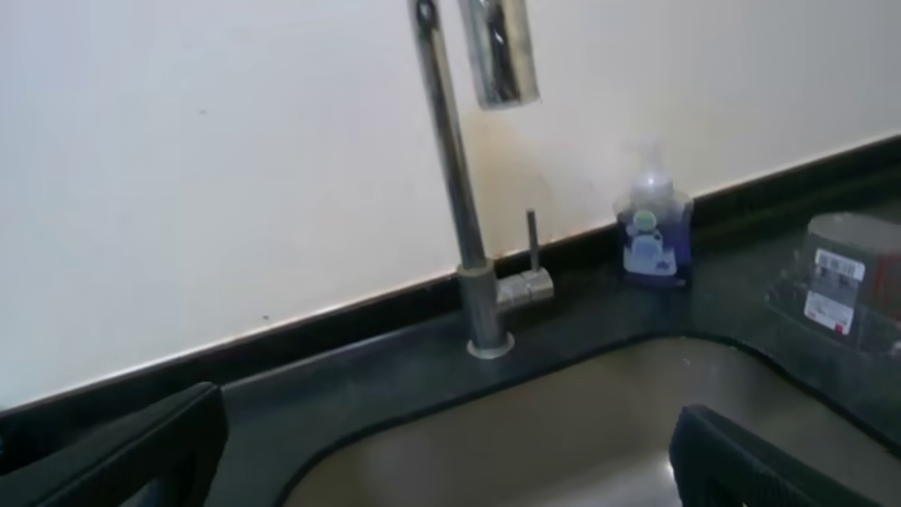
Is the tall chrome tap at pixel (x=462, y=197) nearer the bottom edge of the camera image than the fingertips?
No.
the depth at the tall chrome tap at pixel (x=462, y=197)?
Maybe 16.5 inches.
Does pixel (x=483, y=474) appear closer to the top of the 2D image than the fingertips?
No.
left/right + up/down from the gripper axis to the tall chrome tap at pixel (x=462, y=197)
You'd move 0.3 inches right and 2.9 inches down.
